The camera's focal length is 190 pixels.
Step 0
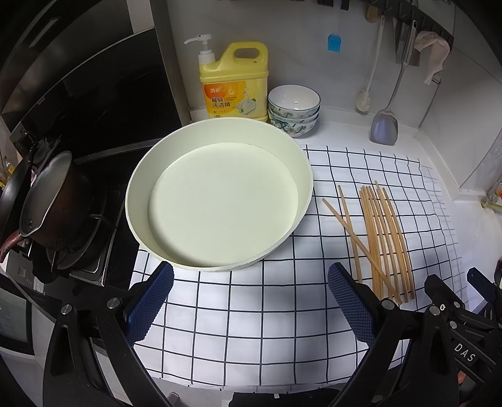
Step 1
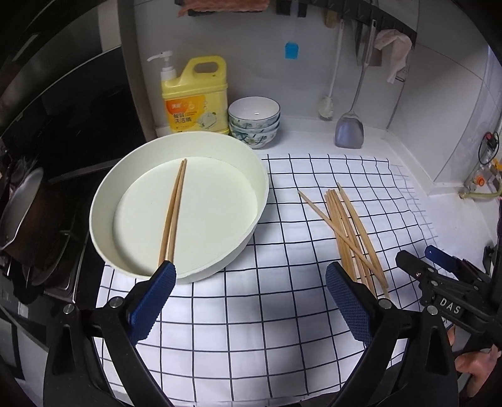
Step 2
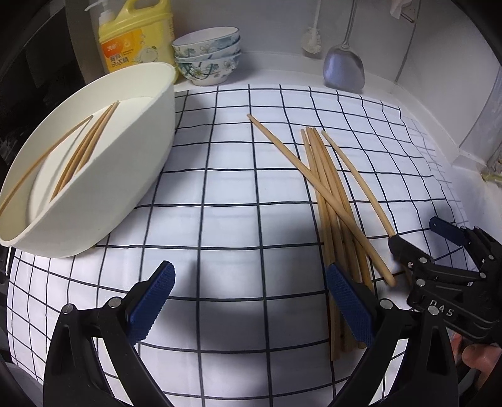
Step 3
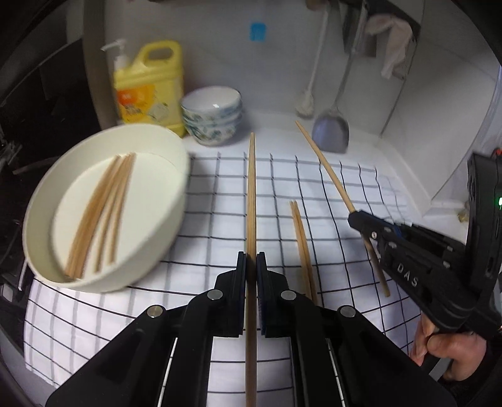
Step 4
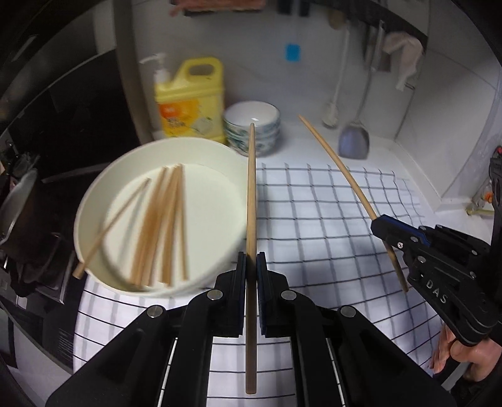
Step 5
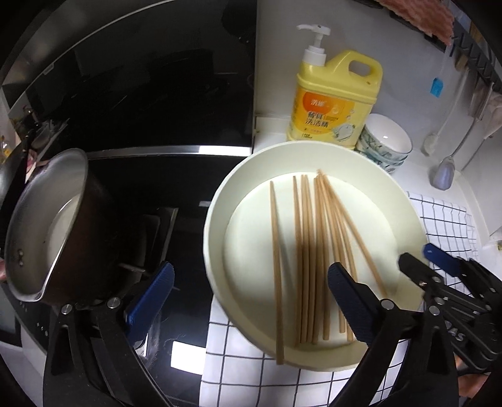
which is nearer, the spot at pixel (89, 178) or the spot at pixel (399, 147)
the spot at pixel (89, 178)
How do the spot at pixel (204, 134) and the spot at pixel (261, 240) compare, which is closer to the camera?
the spot at pixel (261, 240)
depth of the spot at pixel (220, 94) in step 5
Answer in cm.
26.3 cm
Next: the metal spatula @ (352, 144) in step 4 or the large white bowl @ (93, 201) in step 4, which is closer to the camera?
the large white bowl
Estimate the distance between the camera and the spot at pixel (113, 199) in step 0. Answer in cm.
35.2 cm
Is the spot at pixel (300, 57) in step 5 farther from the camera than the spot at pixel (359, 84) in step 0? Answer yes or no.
no
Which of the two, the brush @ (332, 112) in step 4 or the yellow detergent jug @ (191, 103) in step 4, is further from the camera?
the brush
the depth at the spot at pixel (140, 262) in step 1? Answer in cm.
24.3 cm
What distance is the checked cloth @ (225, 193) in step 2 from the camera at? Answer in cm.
16.8 cm
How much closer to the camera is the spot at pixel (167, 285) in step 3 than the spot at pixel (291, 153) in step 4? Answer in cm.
24.7 cm
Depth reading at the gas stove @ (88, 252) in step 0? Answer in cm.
26.2 cm
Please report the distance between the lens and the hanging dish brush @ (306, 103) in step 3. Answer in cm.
38.6 cm
